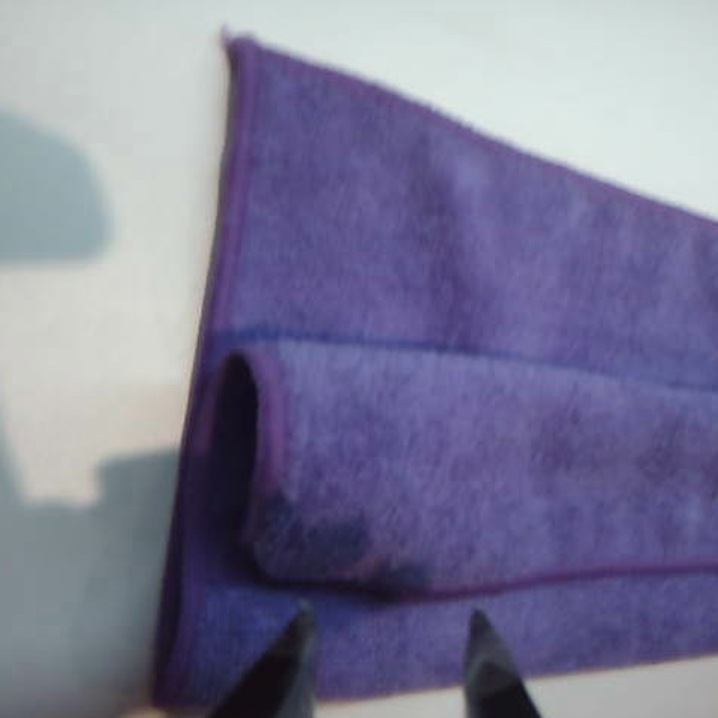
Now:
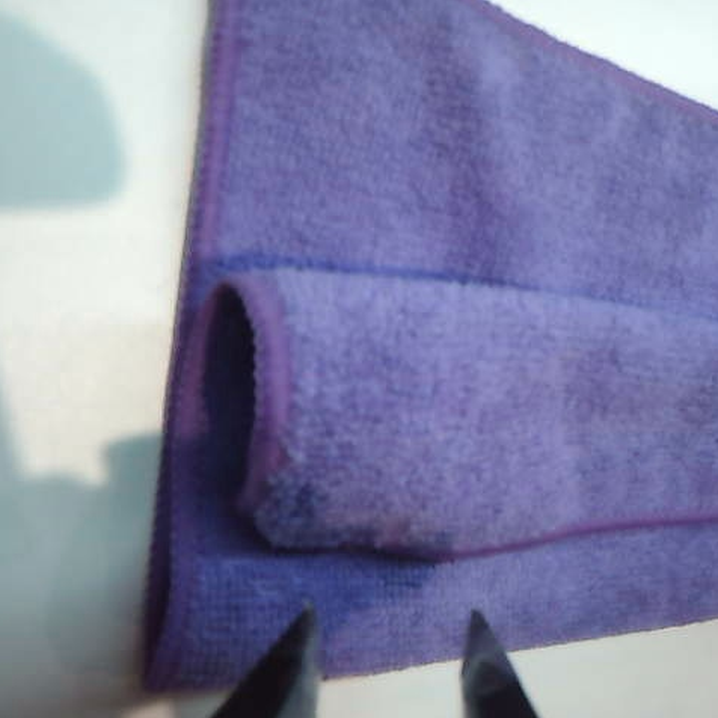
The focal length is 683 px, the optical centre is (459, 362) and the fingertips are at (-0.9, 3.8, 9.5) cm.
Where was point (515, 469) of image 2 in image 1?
[486, 515]
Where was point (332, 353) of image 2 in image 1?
[323, 409]
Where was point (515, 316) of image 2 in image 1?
[484, 380]
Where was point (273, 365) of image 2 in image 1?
[273, 418]
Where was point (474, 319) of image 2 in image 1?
[448, 382]
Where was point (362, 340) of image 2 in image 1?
[349, 398]
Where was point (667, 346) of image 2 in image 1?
[625, 409]
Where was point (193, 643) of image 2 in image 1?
[199, 663]
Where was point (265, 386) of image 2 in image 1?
[265, 436]
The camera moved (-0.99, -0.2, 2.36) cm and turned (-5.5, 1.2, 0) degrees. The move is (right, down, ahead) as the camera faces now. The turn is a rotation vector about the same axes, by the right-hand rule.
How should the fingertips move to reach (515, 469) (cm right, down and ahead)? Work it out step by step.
Same point in image 1: (486, 515)
Lens distortion: small
With the camera's turn undone = (486, 515) rotated by (5.5, -1.2, 0) degrees = (471, 447)
Shift in x = 471 − 515 = -44 px
Pixels from centre = 471 − 459 = 12 px
Depth = (focal length × move right − pixels from centre × move ahead) / shift = (683 × (-0.99) − 12 × 2.36) / (-44) = (-676.17 − 28.32) / (-44) = -704.49 / (-44) = 16.0 cm
Right of the camera = (x − centre x) × depth / focal length = (515 − 459) × 16.0 / 683 = 1.3 cm
Down from the camera = (y − centre y) × depth / focal length = (469 − 362) × 16.0 / 683 = 2.5 cm
Offset = (right, down, depth) − fingertips = (1.3, 2.5, 16.0) − (-0.9, 3.8, 9.5) = (2.2, -1.3, 6.5) cm
Is that point where the fingertips would close? no
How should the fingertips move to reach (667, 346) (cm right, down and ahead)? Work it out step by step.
Same point in image 1: (625, 409)
Lens distortion: small
With the camera's turn undone = (625, 409) rotated by (5.5, -1.2, 0) degrees = (610, 343)
Shift in x = 610 − 667 = -57 px
Pixels from centre = 610 − 459 = 151 px
Depth = (focal length × move right − pixels from centre × move ahead) / shift = (683 × (-0.99) − 151 × 2.36) / (-57) = (-676.17 − 356.36) / (-57) = -1032.53 / (-57) = 18.1 cm
Right of the camera = (x − centre x) × depth / focal length = (667 − 459) × 18.1 / 683 = 5.5 cm
Down from the camera = (y − centre y) × depth / focal length = (346 − 362) × 18.1 / 683 = -0.4 cm
Offset = (right, down, depth) − fingertips = (5.5, -0.4, 18.1) − (-0.9, 3.8, 9.5) = (6.4, -4.2, 8.6) cm
Is that point where the fingertips would close? no
